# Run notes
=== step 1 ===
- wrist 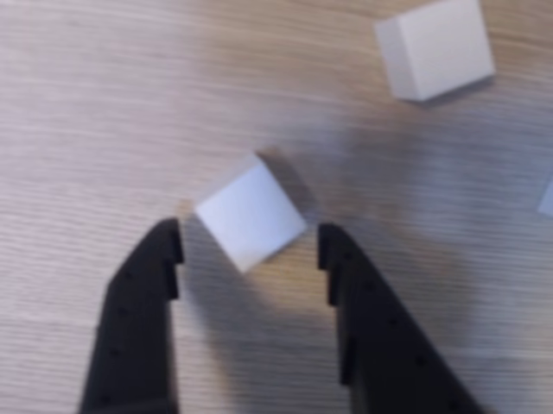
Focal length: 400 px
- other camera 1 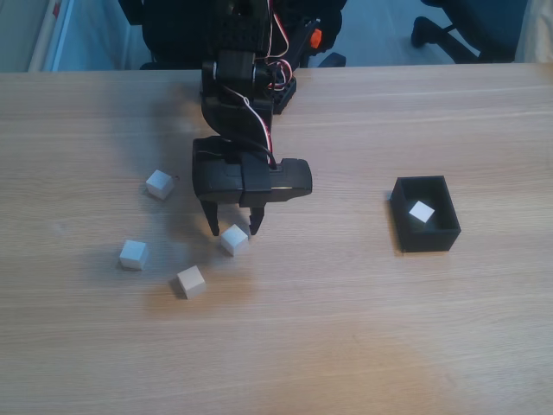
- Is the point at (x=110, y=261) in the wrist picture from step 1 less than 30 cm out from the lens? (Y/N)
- Y
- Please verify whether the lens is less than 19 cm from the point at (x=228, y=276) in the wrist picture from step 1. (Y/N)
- Y
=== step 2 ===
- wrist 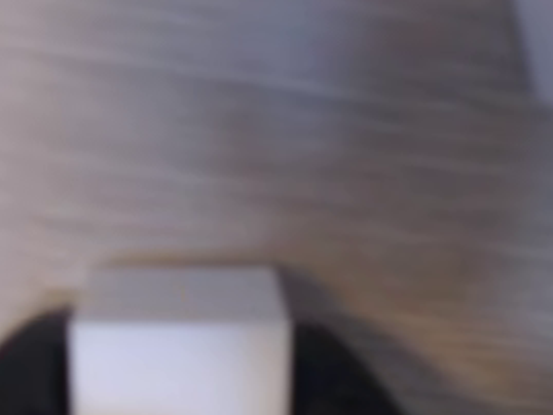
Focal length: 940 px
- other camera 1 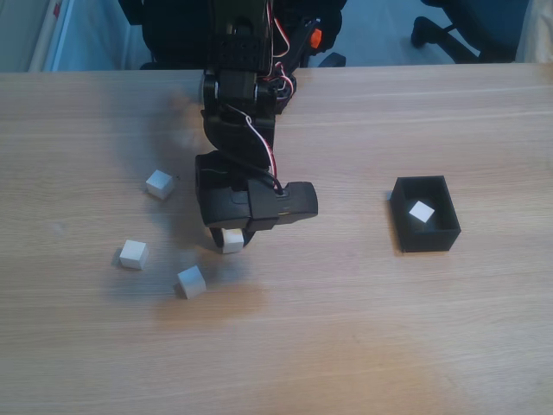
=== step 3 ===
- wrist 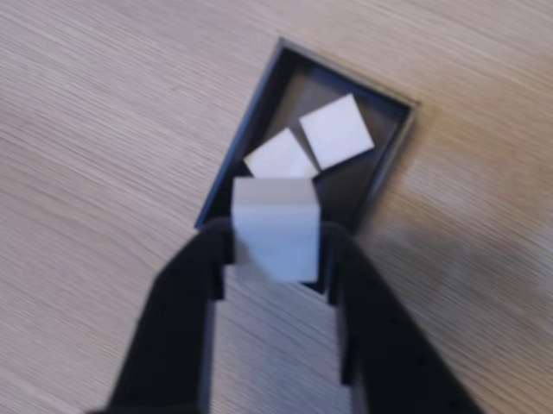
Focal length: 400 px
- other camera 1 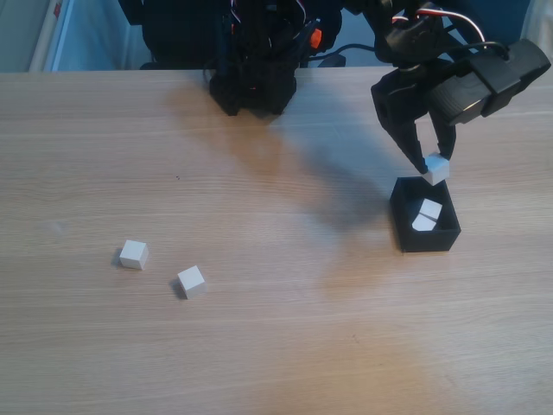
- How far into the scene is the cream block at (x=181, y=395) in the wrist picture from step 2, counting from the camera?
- around 10.8 cm
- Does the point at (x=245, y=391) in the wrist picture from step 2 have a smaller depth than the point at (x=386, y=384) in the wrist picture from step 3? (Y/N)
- N
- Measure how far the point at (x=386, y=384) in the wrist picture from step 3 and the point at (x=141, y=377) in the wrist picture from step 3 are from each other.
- around 4.6 cm
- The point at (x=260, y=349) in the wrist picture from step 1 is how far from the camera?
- around 14.8 cm
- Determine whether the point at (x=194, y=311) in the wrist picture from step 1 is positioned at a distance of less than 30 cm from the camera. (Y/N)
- Y
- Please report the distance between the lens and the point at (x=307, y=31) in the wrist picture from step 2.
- around 13.0 cm
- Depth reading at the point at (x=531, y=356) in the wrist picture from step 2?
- around 13.7 cm
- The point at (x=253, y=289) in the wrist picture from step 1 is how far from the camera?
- around 14.4 cm
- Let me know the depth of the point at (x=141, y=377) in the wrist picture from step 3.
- around 6.5 cm
